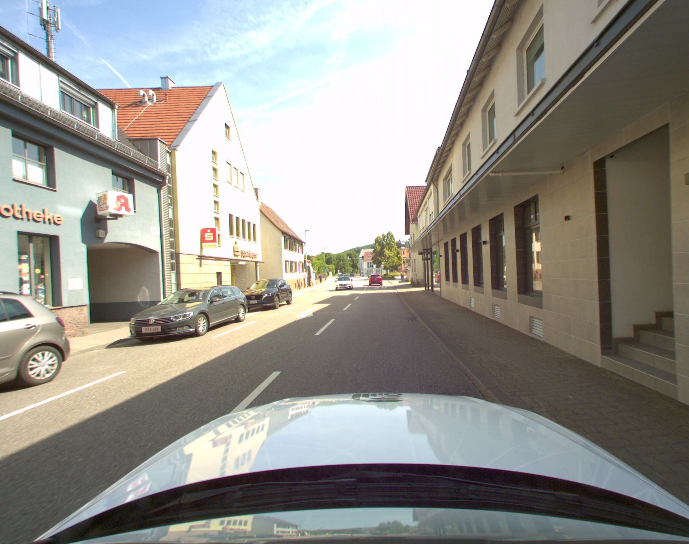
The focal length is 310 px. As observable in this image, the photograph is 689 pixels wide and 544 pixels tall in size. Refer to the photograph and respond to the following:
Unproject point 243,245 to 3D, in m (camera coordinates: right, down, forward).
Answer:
(-7.20, -1.83, 23.24)

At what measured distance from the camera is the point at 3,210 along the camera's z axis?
8.67 metres

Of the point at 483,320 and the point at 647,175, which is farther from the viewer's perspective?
the point at 483,320

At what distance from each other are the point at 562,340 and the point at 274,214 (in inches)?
1641

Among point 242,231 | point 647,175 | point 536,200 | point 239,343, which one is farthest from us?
point 242,231

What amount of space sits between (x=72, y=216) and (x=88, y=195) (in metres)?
0.96

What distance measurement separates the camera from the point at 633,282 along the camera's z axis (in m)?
3.30

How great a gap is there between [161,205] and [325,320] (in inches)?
371

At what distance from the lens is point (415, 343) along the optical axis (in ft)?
22.2

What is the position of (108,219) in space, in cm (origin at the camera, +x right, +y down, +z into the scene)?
(-827, -183, 1184)

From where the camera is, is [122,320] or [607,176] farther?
[122,320]

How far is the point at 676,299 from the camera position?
2.93m

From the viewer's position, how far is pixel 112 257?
14561 mm

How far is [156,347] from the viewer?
830 cm

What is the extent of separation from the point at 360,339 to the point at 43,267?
9937 mm

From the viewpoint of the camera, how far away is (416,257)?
109 feet

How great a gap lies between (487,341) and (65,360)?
25.6 feet

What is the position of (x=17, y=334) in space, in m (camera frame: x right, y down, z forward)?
(-5.00, 0.96, 5.28)

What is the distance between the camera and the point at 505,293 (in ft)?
24.5

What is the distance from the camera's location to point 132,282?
14.5 metres

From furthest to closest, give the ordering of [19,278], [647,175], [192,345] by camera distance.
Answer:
[19,278], [192,345], [647,175]

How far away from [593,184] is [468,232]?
6.53 m

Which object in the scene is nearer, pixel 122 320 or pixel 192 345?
pixel 192 345
